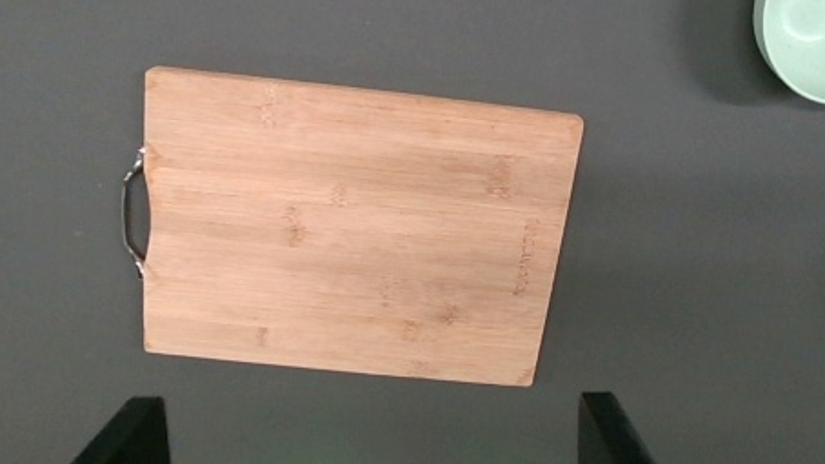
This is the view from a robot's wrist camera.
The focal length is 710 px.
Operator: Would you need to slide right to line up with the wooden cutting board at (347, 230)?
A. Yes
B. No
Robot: B
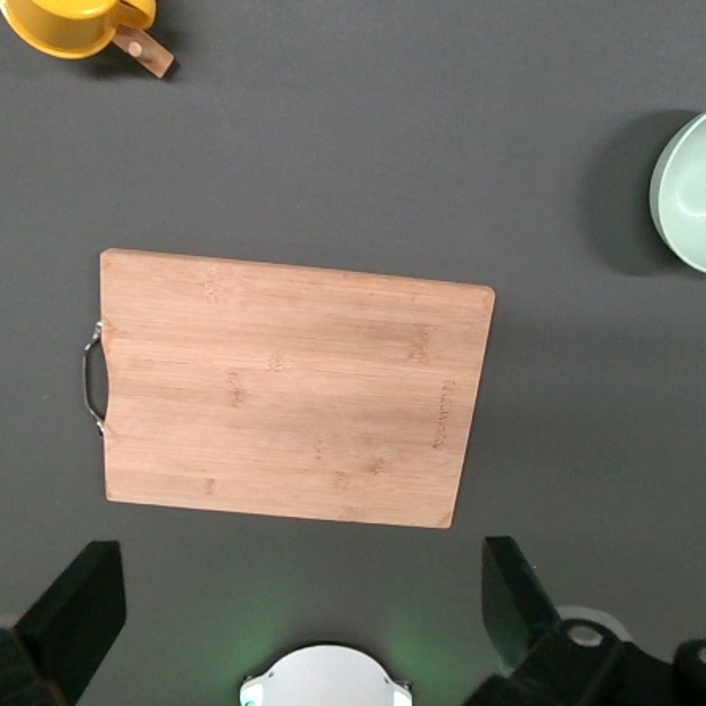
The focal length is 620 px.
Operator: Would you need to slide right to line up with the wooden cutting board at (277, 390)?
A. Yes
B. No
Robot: B
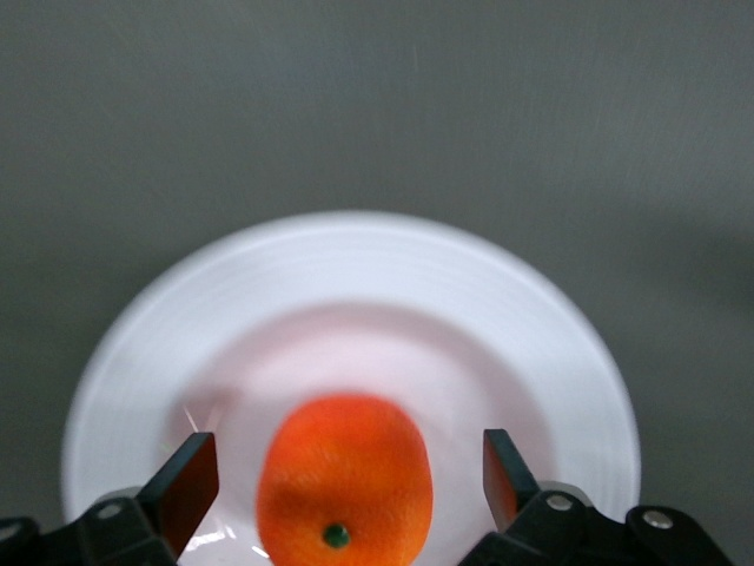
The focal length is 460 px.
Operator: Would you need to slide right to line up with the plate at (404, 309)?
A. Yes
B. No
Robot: A
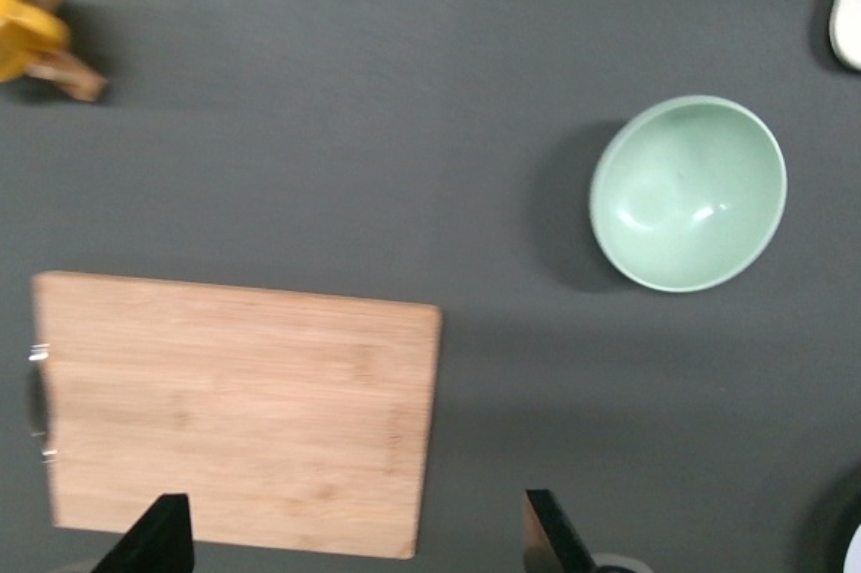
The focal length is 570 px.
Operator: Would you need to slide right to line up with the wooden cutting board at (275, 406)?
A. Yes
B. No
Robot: B
